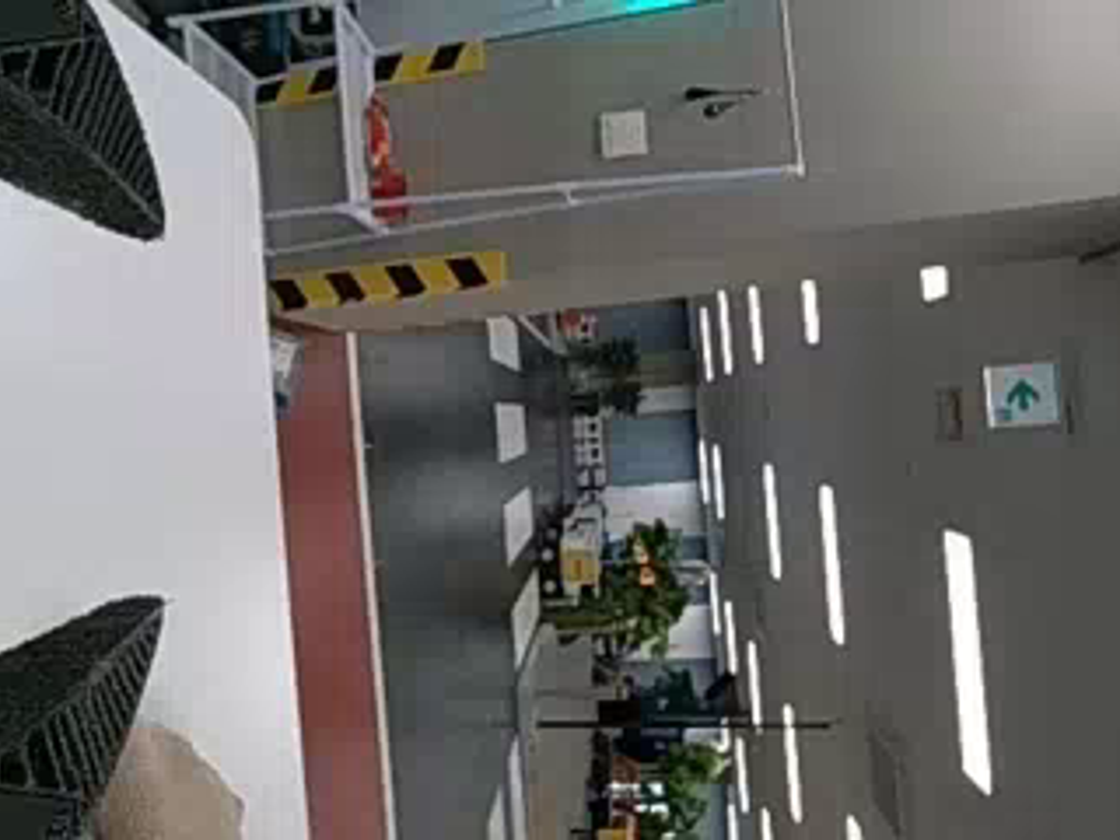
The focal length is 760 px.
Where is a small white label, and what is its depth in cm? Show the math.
Location: (1023, 386)
Opposite edges: (1021, 364), (1026, 426)
Apparent size = sqrt((1026 - 1021)^2 + (426 - 364)^2) = 62 px
Real size: about 23.1 cm
Depth = focal length * real size / apparent size = 760 * 23.1 / 62 = 283.2 cm
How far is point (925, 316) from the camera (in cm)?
398.9
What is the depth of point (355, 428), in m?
3.229
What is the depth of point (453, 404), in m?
5.154
